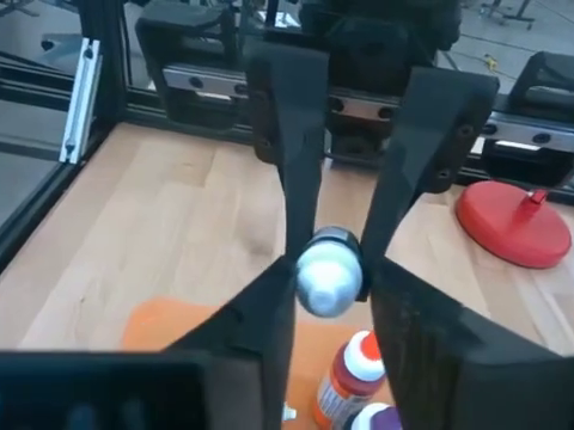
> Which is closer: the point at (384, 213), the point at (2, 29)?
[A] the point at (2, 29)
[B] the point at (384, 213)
B
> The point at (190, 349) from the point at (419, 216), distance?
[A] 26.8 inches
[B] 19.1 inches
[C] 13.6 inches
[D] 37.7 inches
B
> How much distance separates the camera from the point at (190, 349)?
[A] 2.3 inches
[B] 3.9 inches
A
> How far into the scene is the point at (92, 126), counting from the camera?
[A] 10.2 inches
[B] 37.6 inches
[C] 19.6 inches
C
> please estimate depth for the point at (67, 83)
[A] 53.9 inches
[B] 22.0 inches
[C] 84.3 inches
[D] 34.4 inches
B
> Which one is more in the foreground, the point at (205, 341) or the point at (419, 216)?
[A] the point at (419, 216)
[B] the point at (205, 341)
B
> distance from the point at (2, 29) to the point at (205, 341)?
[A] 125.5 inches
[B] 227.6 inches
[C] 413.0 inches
A
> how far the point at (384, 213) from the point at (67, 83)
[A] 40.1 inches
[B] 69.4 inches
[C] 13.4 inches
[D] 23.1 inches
D
